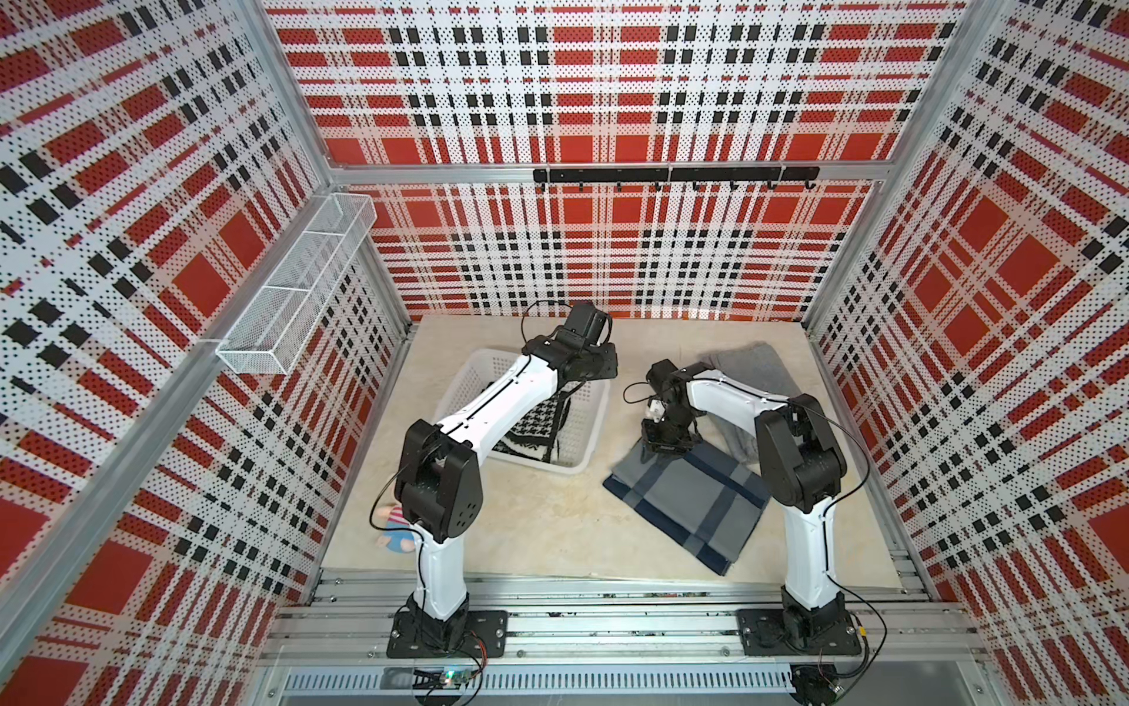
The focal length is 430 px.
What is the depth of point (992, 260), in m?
0.72
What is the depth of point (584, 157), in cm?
89.7
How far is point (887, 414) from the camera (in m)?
0.97
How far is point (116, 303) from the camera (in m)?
0.52
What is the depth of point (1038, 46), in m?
0.64
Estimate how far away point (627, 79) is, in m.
0.80
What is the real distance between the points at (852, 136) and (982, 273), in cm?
36.4
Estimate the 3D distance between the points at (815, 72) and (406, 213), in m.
0.89
